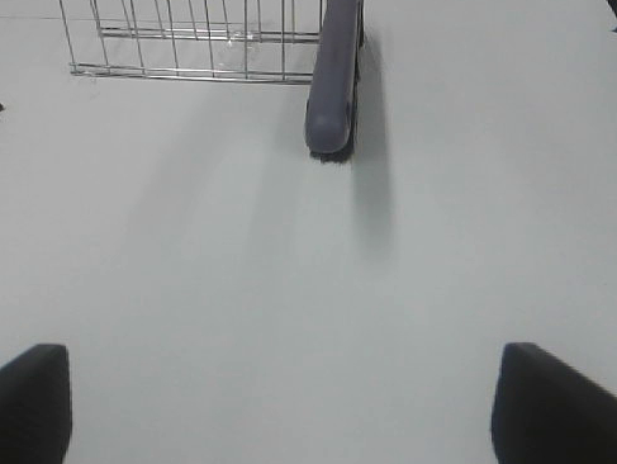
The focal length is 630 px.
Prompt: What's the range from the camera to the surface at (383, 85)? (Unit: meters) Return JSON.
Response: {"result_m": 0.637}

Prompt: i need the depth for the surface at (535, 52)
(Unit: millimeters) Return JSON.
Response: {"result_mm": 679}

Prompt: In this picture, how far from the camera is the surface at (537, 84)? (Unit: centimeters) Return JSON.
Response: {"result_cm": 63.9}

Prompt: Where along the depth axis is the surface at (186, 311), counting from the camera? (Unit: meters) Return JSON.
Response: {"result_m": 0.439}

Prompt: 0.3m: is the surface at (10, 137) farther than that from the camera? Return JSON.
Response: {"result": true}

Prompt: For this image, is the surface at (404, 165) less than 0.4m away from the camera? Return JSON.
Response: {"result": false}

